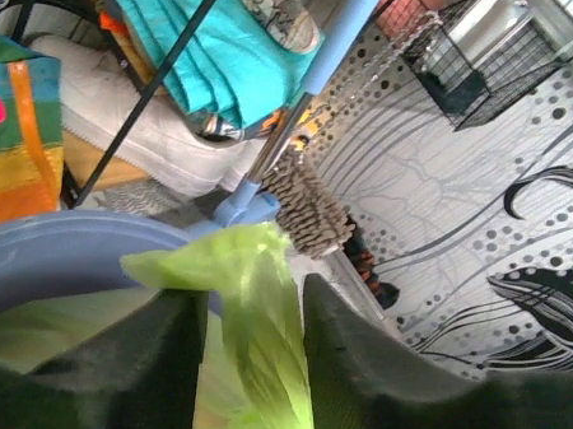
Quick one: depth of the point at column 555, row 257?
73.9 centimetres or so.
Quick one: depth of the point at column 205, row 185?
65.8 centimetres or so.
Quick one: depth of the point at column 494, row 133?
76.0 centimetres or so.
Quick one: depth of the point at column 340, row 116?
92.4 centimetres or so.
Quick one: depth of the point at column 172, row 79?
45.6 centimetres or so.
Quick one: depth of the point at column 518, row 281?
77.9 centimetres or so.
